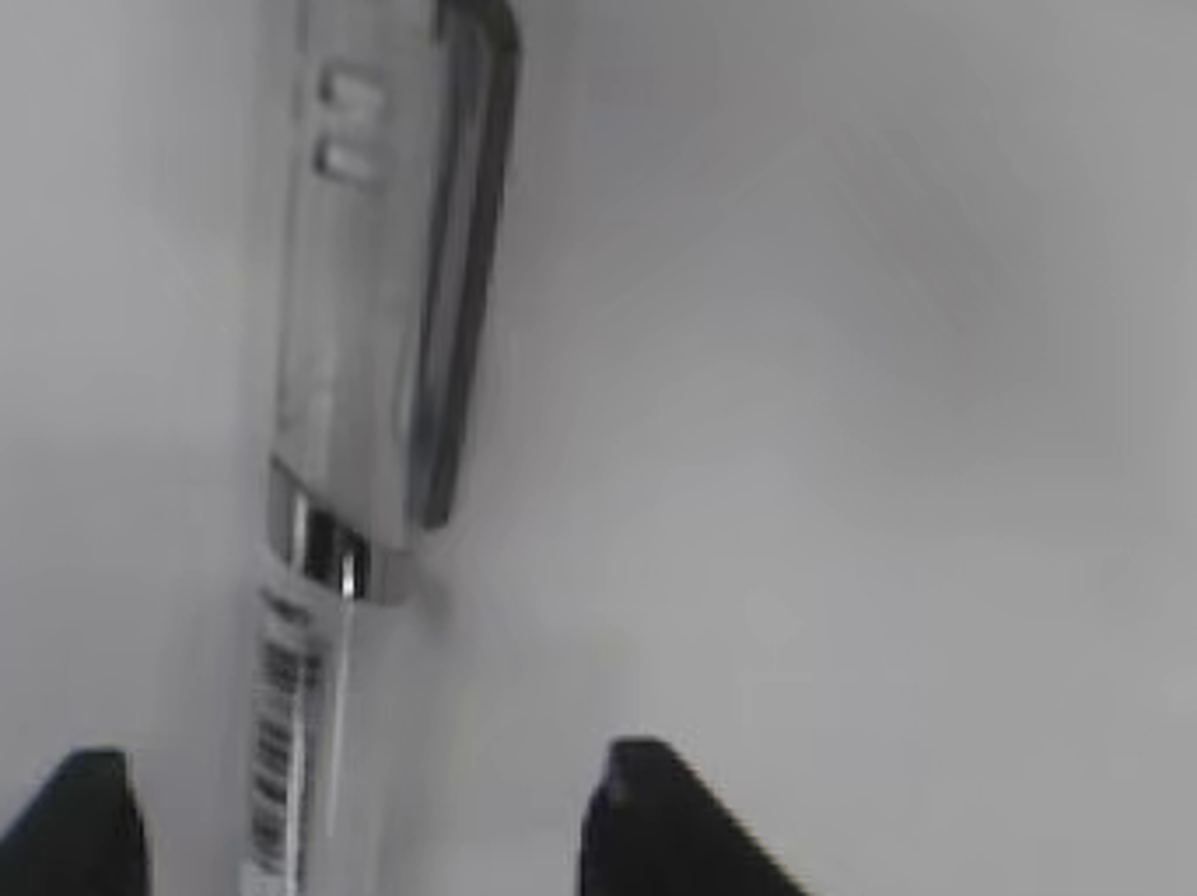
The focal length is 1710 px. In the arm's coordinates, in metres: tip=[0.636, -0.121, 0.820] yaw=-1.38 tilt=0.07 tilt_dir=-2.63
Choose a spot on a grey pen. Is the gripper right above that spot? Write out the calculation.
Grey pen: at (407, 89)
Where the gripper would land: (347, 676)
Offset right in the picture: about 0.004 m
Offset up in the picture: about 0.045 m
Picture right, in the arm's axes = (cos(yaw), sin(yaw)) = (cos(-1.38), sin(-1.38)) = (0.190, -0.982)
Picture up, in the arm's axes = (-sin(yaw), cos(yaw)) = (0.982, 0.190)
Move = offset right * picture right + offset up * picture up = 0.004 * (0.190, -0.982) + 0.045 * (0.982, 0.190) = (0.045, 0.005) m
Goal = tip + move = (0.636, -0.121) + (0.045, 0.005) = (0.681, -0.116) m
Distance to move = sqrt(0.045^2 + 0.005^2) = 0.045 m
Lined up (within 0.02 m)? 0.045 >= 0.02, so no
